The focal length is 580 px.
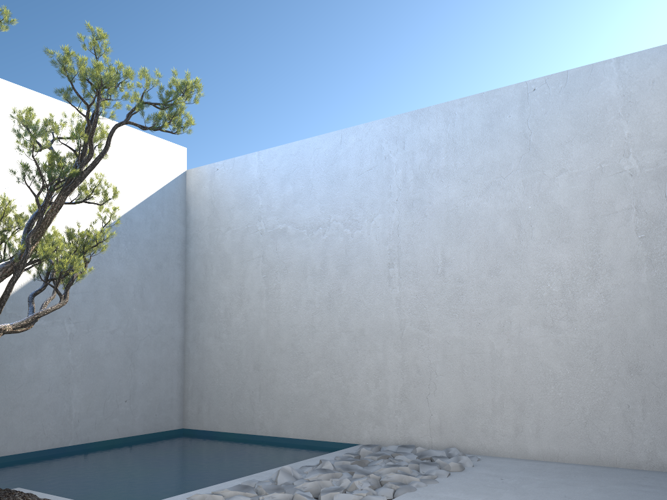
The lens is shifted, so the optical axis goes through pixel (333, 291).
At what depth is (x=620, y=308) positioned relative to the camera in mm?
3807

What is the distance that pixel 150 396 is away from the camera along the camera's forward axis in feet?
18.6

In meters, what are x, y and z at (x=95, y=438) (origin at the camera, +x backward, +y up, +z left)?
(-5.13, -1.31, 2.12)

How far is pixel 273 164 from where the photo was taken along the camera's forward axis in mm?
5570

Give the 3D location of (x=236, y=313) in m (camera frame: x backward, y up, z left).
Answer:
(-5.69, -0.21, 0.95)

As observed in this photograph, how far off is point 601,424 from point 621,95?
7.28 feet

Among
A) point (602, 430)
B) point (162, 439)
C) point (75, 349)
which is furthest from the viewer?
point (162, 439)

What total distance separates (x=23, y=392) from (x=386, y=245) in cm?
318

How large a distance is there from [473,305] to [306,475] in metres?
1.81

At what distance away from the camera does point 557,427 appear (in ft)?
13.0

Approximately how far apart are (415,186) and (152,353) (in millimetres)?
3044

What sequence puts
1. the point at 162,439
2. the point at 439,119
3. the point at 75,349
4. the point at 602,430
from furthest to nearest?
the point at 162,439
the point at 75,349
the point at 439,119
the point at 602,430

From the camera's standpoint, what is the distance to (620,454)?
3.74 metres

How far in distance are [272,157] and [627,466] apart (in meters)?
3.95

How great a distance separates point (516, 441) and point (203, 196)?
12.9 ft

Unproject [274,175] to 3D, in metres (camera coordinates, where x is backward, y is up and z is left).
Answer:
(-5.55, 1.12, 0.57)

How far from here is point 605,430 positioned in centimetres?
380

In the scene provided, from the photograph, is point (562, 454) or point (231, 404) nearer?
point (562, 454)

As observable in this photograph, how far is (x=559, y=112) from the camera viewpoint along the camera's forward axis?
4.12 meters

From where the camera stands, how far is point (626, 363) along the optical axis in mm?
3762

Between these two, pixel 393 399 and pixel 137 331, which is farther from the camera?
pixel 137 331

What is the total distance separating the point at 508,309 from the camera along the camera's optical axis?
4.21 meters

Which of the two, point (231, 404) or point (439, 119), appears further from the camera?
point (231, 404)
